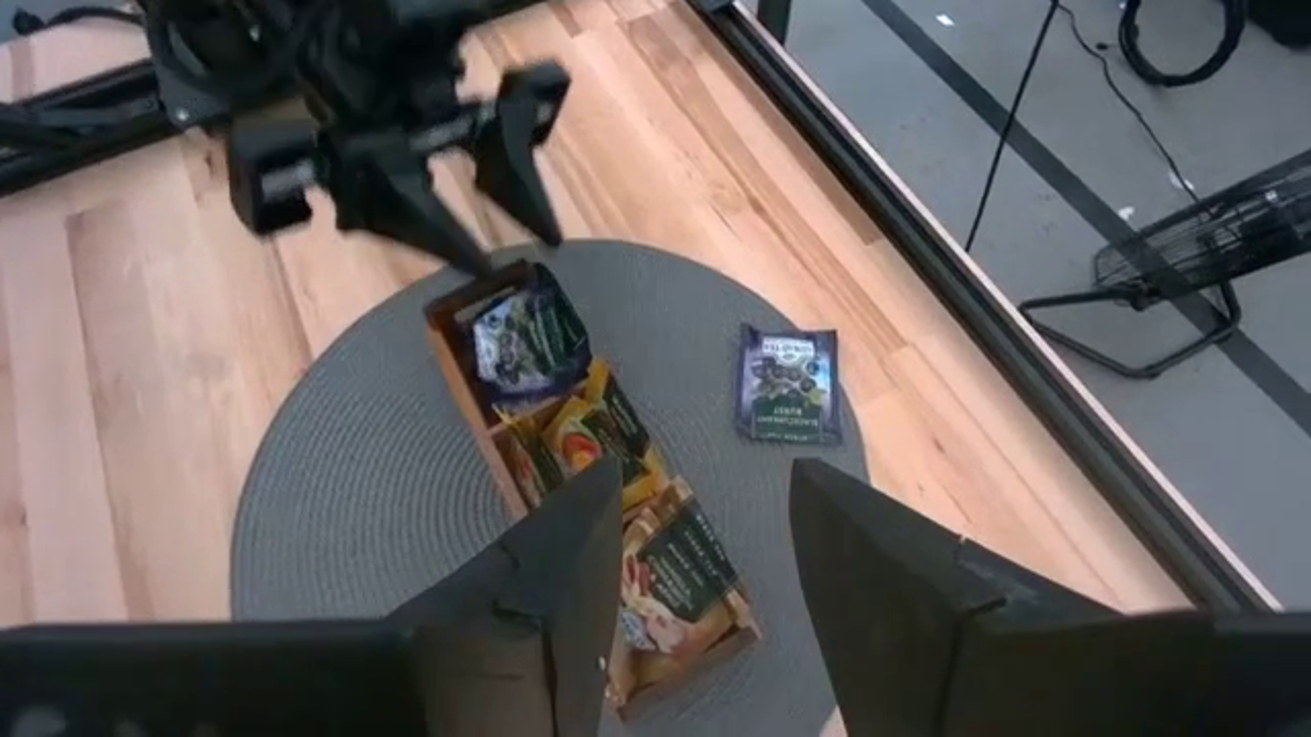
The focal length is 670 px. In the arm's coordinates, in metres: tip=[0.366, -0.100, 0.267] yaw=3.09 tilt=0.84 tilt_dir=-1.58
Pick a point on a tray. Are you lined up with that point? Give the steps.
Tray: at (685, 666)
Going straight down, the gripper lands at: (694, 635)
Gap right in the image ~ -0.004 m
Gap up in the image ~ -0.013 m
Image right, in the arm's axes = (cos(yaw), sin(yaw)) = (cos(3.09), sin(3.09)) = (-0.999, 0.052)
Image up, in the arm's axes = (-sin(yaw), cos(yaw)) = (-0.052, -0.999)
Move = gap right * image right + gap up * image up = -0.004 * (-0.999, 0.052) + (-0.013) * (-0.052, -0.999) = (0.005, 0.013) m
Target = tip + move = (0.366, -0.100) + (0.005, 0.013) = (0.371, -0.087) m
Length of the move = sqrt(0.005**2 + 0.013**2) = 0.014 m
Lined up (within 0.02 m)? 0.014 < 0.02, so yes
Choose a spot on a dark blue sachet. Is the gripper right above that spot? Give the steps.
Dark blue sachet: at (521, 336)
Going straight down, the gripper lands at: (694, 635)
Gap right in the image ~ -0.092 m
Gap up in the image ~ 0.154 m
Image right, in the arm's axes = (cos(yaw), sin(yaw)) = (cos(3.09), sin(3.09)) = (-0.999, 0.052)
Image up, in the arm's axes = (-sin(yaw), cos(yaw)) = (-0.052, -0.999)
Move = gap right * image right + gap up * image up = -0.092 * (-0.999, 0.052) + 0.154 * (-0.052, -0.999) = (0.084, -0.159) m
Target = tip + move = (0.366, -0.100) + (0.084, -0.159) = (0.450, -0.259) m
Length of the move = sqrt(0.084**2 + (-0.159)**2) = 0.180 m
Lined up (within 0.02 m)? 0.180 >= 0.02, so no
